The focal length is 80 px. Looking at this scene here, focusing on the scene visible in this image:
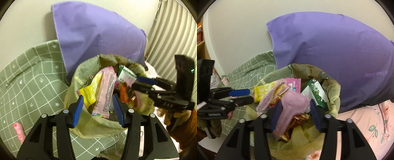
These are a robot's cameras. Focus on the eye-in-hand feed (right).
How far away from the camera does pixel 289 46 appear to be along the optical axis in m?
0.266

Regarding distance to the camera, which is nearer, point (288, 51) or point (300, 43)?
point (300, 43)

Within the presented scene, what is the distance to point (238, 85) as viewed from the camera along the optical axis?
42.6 centimetres

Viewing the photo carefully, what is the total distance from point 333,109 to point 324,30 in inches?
9.90

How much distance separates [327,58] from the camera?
246mm

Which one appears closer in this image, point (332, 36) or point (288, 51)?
point (332, 36)

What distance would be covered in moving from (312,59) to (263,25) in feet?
1.015

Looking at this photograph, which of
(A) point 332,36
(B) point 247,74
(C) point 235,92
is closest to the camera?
(C) point 235,92

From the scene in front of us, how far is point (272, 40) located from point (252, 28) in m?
0.172

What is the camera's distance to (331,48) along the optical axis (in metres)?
0.227

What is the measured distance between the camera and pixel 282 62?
297 mm

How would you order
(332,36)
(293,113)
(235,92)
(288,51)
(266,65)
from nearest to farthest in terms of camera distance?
(293,113), (235,92), (332,36), (288,51), (266,65)

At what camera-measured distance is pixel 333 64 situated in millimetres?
255

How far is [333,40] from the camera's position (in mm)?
214

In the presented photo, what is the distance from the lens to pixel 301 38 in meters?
0.231

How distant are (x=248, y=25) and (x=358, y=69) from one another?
607 millimetres

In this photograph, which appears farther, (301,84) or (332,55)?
(332,55)

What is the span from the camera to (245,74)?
0.443 m

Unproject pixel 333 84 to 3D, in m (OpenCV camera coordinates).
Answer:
(0.067, 0.003, 0.124)

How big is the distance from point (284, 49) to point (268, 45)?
0.158 m

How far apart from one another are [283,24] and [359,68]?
38.5 centimetres

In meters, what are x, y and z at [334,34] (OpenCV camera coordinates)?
(0.139, -0.173, 0.205)

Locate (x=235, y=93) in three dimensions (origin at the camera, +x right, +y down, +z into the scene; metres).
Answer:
(-0.153, 0.027, 0.150)
